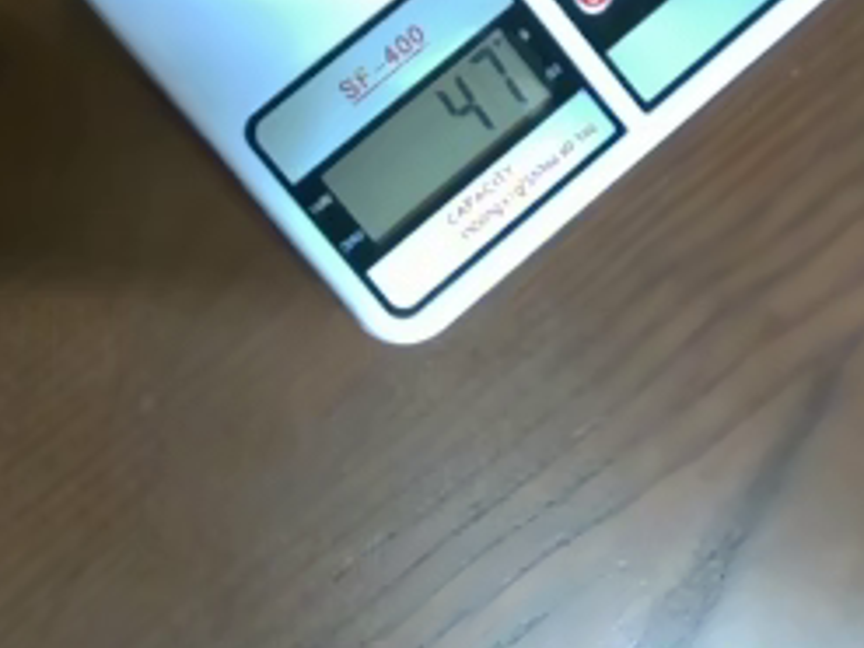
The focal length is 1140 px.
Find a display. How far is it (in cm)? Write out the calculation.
Pixel: (463, 117)
Endpoints: (349, 209), (526, 66)
Span in the image = √((526 - 349)² + (209 - 66)²) = 228 px
Real span ≈ 5.1 cm
Depth = focal length · real span / span in the image = 1140 · 5.1 / 228 = 25.5 cm
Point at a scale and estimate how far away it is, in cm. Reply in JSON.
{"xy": [438, 5], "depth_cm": 25.2}
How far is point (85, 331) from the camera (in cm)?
25.9
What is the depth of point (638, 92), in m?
0.258
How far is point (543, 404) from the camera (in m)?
0.265
